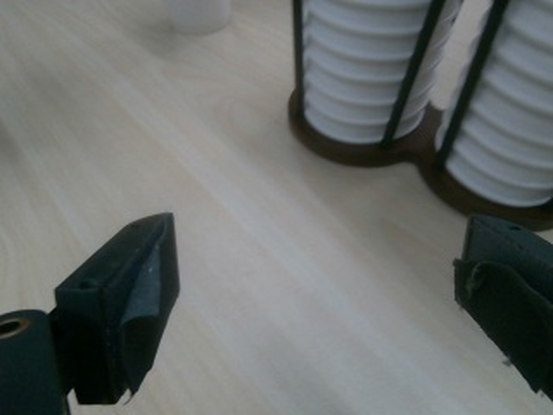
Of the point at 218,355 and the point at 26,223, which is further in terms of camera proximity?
the point at 26,223

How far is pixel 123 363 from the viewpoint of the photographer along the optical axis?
0.225 feet

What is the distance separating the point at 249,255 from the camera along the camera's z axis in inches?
8.53

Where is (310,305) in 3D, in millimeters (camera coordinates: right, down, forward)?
(18, 51, 196)

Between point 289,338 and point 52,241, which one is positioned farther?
point 52,241

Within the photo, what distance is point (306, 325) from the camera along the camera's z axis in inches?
7.46

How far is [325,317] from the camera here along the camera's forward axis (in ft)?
0.630

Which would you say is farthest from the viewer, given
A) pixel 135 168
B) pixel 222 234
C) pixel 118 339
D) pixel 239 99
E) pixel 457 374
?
pixel 239 99

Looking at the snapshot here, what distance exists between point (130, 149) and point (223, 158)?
0.231 feet

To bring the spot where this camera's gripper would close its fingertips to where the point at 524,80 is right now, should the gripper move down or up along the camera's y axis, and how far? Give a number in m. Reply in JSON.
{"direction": "up", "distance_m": 0.064}

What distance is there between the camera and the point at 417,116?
252 mm

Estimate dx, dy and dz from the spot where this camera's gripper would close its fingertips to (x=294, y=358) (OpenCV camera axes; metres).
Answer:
(-0.002, 0.066, 0.067)

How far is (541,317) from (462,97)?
15.9 cm

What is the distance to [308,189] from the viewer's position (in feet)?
0.807

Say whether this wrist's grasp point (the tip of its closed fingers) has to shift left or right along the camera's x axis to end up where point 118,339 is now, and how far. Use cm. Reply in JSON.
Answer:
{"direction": "left", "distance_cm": 3.9}

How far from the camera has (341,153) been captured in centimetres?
25.2

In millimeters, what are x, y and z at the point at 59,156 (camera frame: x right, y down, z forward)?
(-157, -37, 273)

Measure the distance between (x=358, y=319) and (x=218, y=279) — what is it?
0.255 ft

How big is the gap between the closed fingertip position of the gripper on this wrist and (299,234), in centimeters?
11.3

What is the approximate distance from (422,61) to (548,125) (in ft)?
0.228

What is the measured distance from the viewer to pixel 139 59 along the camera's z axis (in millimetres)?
353

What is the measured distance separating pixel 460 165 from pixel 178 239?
0.567 ft

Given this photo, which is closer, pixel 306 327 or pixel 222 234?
pixel 306 327

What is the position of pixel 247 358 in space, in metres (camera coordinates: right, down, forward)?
(-0.014, 0.073, 0.181)

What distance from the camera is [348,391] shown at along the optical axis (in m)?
0.170

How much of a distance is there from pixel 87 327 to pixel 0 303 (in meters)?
0.182

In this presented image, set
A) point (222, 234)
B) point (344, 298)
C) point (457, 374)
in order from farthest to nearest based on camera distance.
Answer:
point (222, 234)
point (344, 298)
point (457, 374)
